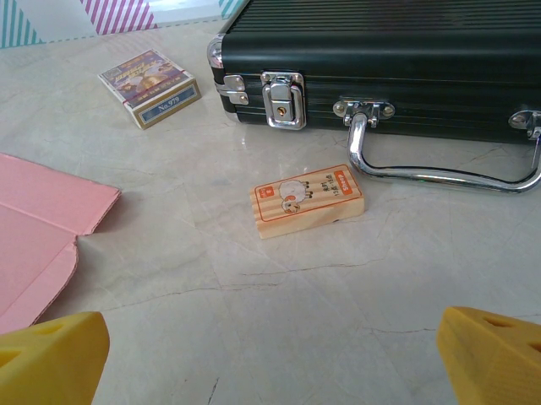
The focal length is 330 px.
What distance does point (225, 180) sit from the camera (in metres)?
0.221

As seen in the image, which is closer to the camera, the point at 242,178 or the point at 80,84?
the point at 242,178

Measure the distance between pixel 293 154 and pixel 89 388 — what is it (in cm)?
17.5

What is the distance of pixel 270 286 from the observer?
0.170 metres

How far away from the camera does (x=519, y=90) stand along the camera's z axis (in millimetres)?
172

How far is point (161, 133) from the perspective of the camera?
26.5 cm

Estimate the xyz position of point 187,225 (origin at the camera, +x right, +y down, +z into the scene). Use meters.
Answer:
(-0.048, 0.014, 0.203)

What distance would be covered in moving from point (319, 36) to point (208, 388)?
19.1 centimetres

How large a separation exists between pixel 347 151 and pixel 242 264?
103mm

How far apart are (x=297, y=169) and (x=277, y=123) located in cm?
3.5

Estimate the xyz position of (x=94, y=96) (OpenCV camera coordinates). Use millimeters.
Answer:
(-168, -105, 322)

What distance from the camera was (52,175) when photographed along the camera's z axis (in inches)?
10.05

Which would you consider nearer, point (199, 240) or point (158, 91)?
point (199, 240)

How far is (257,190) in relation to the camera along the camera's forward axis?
0.193 meters

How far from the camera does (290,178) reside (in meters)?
0.194

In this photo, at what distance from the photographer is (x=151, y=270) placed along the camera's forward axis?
187mm

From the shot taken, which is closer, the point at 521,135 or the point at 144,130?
the point at 521,135
